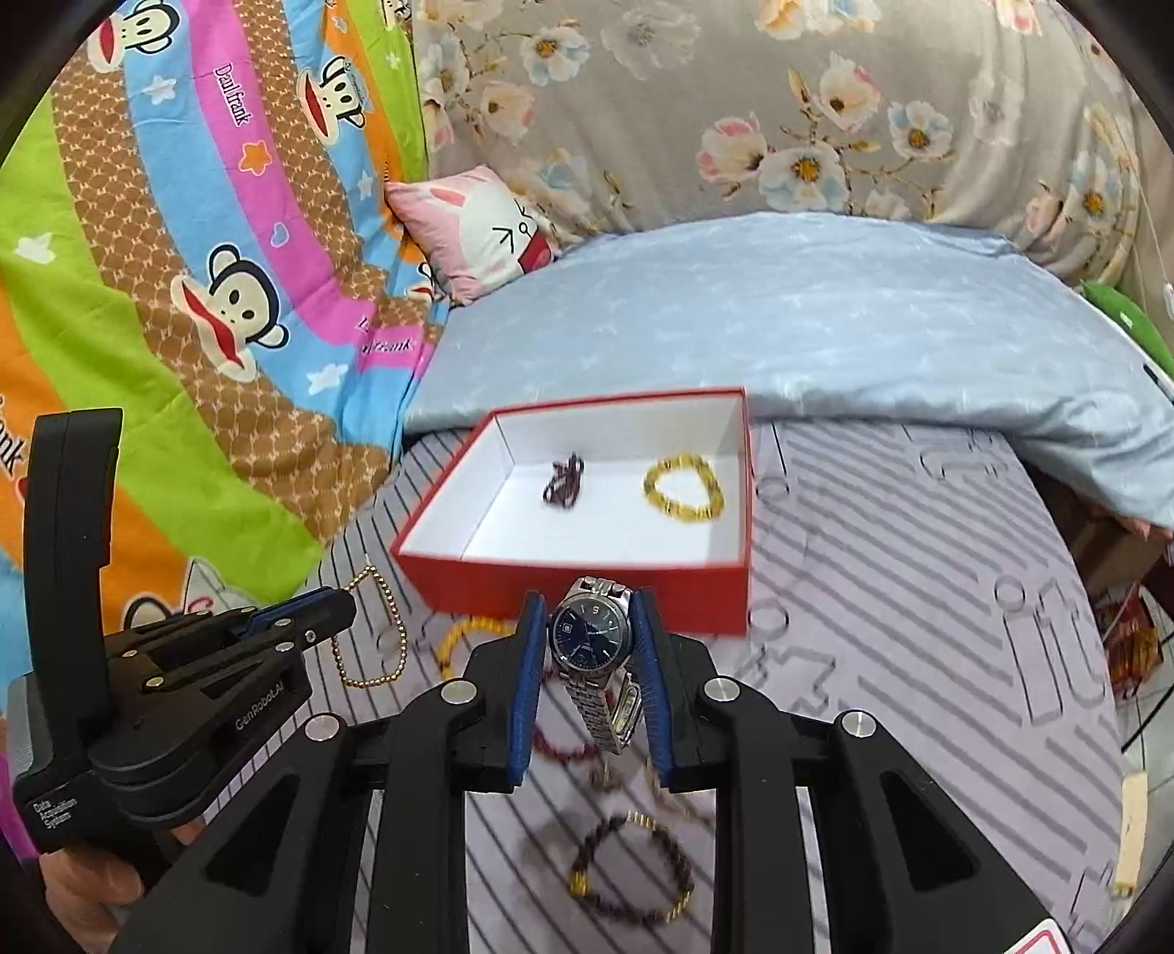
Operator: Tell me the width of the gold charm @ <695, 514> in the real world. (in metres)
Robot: 0.061 metres
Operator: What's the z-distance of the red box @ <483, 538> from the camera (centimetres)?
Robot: 37.2 centimetres
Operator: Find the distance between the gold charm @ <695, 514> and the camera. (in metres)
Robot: 0.329 metres
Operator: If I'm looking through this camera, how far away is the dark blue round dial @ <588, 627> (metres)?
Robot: 0.114 metres
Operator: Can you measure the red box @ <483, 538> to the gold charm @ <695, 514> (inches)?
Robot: 6.8 inches
